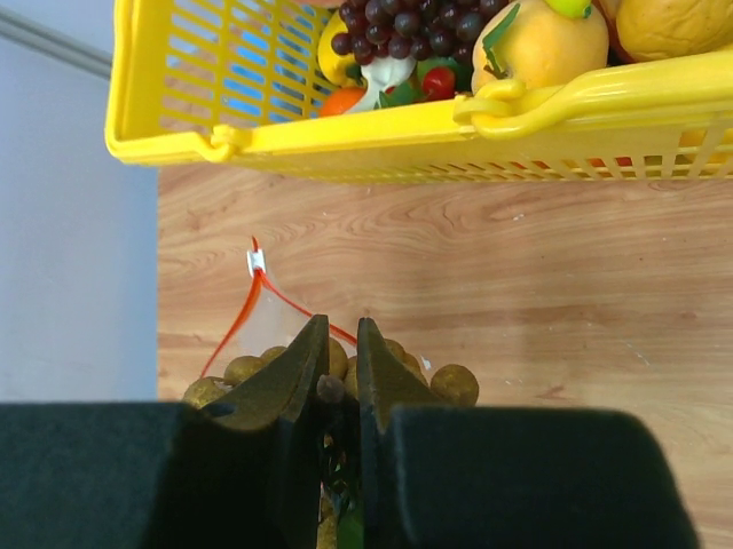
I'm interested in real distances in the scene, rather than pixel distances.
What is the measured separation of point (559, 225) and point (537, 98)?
242mm

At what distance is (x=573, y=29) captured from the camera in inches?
9.46

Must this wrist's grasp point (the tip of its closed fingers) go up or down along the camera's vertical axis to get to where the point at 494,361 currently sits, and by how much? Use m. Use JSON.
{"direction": "down", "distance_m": 0.060}

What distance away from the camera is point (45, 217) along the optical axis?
64.7cm

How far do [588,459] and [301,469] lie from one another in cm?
6.3

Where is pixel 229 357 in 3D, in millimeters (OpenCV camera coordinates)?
(-180, 116, 601)

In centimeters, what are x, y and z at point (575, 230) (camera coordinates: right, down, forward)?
(17.1, -3.3, 35.8)

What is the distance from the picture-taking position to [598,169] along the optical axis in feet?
0.96

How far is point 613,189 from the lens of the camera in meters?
0.34

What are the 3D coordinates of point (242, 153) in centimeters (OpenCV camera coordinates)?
(-6.7, -6.5, 24.5)

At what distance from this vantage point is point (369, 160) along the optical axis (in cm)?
30.7

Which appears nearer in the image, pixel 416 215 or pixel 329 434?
pixel 329 434

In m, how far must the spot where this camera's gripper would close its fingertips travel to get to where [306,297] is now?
0.38

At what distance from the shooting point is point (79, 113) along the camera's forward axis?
2.300 ft

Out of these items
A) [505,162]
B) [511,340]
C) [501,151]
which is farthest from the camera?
[511,340]

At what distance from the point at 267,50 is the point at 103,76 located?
0.49m

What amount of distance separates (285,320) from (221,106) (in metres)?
0.26

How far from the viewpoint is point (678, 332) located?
31.3 cm

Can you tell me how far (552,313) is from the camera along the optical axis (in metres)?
0.36

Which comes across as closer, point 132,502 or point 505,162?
point 132,502

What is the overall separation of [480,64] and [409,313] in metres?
0.24

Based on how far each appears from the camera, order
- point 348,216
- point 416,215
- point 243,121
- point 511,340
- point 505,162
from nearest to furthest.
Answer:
point 505,162 → point 511,340 → point 243,121 → point 416,215 → point 348,216

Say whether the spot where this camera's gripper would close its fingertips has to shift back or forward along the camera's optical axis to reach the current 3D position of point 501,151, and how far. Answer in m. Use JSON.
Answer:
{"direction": "forward", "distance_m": 0.107}

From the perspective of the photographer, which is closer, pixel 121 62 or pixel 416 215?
pixel 121 62

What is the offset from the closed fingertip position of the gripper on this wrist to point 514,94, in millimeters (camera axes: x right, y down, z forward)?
(58, -80, 1)

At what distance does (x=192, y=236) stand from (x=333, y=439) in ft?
2.02

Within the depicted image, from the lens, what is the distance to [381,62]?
389 mm
